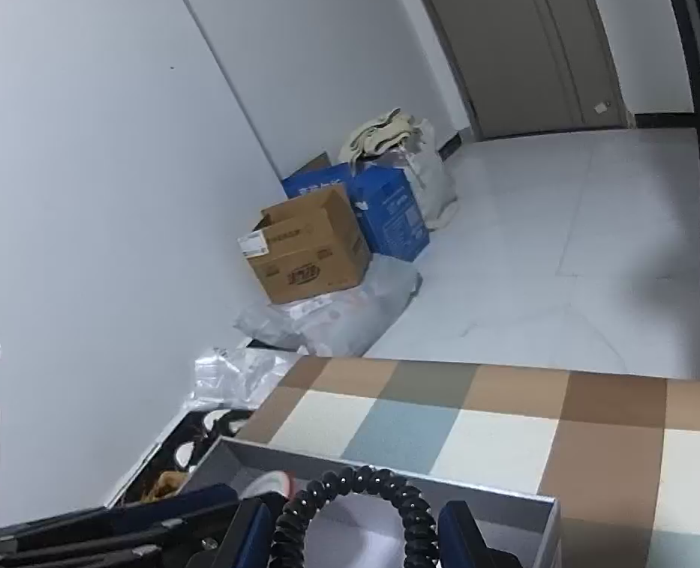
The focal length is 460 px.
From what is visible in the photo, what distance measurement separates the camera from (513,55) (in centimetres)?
204.1

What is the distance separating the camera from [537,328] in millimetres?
953

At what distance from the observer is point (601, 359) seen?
79.9cm

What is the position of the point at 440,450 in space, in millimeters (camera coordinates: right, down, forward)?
(53, 95, 250)

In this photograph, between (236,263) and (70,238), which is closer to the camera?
(70,238)

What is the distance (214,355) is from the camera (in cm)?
108.6

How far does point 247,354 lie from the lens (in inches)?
43.65

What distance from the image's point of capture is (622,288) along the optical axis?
0.950 m

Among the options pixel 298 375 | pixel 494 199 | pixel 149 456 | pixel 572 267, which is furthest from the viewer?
pixel 494 199

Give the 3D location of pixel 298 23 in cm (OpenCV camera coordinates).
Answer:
(-18.2, -95.8, 147.9)

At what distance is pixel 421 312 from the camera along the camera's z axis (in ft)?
3.837

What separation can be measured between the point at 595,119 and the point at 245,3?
1.678 metres

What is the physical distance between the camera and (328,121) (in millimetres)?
1578

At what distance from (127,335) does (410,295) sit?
0.714 metres

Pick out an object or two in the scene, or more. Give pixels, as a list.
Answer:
- black spiral band (352, 549)

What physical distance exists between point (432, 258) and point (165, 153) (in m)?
0.821

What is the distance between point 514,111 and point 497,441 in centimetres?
235.4

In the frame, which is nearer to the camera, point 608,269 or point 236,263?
point 608,269
